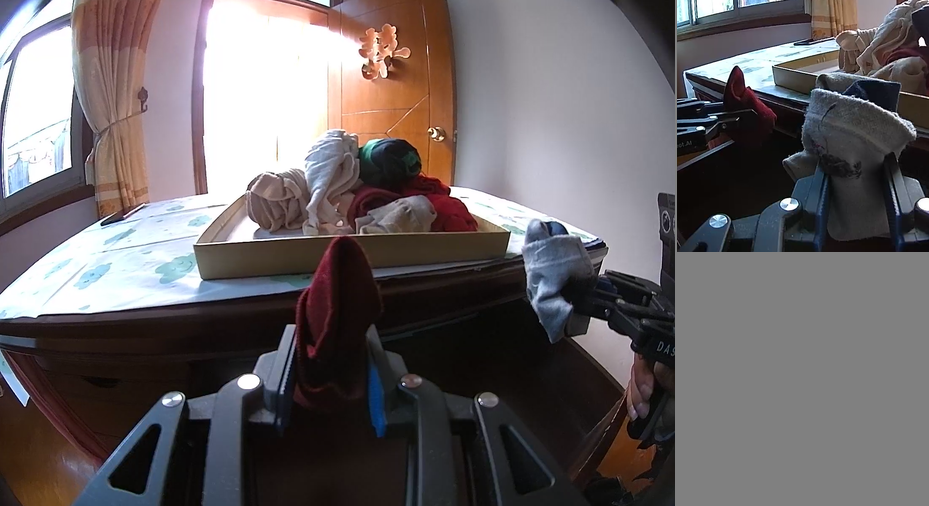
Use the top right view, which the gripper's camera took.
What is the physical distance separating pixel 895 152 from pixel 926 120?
0.103 metres

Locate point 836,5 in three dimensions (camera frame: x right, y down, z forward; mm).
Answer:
(159, -647, 1142)

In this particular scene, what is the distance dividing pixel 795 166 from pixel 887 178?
5.2cm

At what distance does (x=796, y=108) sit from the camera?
0.928 ft

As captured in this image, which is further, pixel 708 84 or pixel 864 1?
pixel 864 1

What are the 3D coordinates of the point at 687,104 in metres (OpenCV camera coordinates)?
(-0.132, -0.020, 0.244)

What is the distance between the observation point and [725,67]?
574 mm

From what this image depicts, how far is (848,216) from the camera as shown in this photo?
103 mm

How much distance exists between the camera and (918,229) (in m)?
0.066

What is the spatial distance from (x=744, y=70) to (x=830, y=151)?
44.3 cm

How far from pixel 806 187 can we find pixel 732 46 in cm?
165.5

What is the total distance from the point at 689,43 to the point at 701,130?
74.85 inches

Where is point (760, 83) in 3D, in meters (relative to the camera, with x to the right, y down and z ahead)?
(-0.072, -0.069, 0.386)

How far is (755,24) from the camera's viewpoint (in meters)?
1.422

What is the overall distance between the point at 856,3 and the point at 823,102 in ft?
4.255

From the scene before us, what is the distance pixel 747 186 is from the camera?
0.375 metres

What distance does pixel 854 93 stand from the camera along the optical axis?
115mm

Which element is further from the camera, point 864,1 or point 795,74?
point 864,1

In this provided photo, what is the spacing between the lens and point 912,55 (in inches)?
10.14

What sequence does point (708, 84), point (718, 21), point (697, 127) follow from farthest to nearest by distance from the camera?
point (718, 21), point (708, 84), point (697, 127)

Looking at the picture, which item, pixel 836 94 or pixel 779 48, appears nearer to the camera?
pixel 836 94

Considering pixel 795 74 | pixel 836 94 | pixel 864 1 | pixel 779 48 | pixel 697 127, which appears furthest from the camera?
pixel 864 1

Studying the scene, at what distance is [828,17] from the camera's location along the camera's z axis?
3.823 ft
